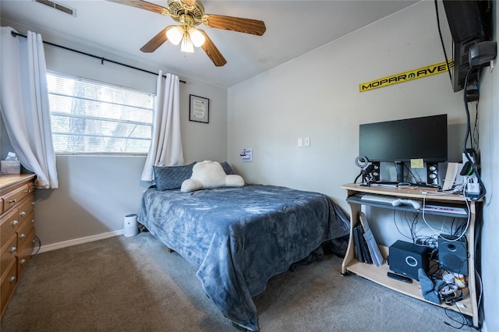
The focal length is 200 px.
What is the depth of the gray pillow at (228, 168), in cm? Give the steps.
Edge pixels: (224, 161), (230, 174)
True size parallel to the image plane ~ 24.5 cm
Apparent size = sqrt((230 - 224)**2 + (174 - 161)**2) = 14 px
Distance = focal length * true size / apparent size = 200 * 24.5 / 14 = 350.0 cm
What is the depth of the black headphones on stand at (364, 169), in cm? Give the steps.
Edge pixels: (363, 156), (363, 183)
True size parallel to the image plane ~ 26.3 cm
Apparent size = 183 - 156 = 27 px
Distance = focal length * true size / apparent size = 200 * 26.3 / 27 = 194.8 cm
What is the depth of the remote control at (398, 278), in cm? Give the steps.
Edge pixels: (387, 274), (412, 281)
True size parallel to the image plane ~ 21.6 cm
Apparent size = sqrt((412 - 387)**2 + (281 - 274)**2) = 26 px
Distance = focal length * true size / apparent size = 200 * 21.6 / 26 = 166.2 cm
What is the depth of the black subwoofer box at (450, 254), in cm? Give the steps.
Edge pixels: (453, 236), (453, 272)
True size parallel to the image plane ~ 25.5 cm
Apparent size = 272 - 236 = 36 px
Distance = focal length * true size / apparent size = 200 * 25.5 / 36 = 141.7 cm
